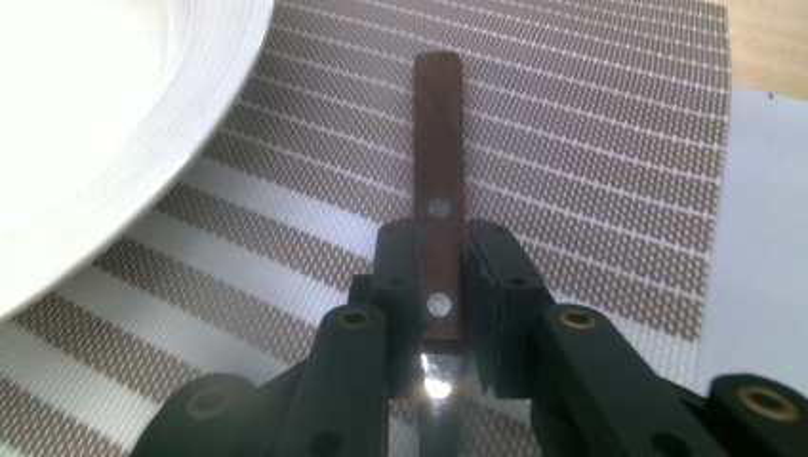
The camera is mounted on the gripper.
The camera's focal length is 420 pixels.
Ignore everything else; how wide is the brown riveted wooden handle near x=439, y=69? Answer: Maybe 11 mm.
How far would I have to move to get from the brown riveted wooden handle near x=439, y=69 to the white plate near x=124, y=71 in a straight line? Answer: The distance is about 118 mm.
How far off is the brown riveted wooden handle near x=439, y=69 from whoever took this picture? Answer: 100 mm from the camera.
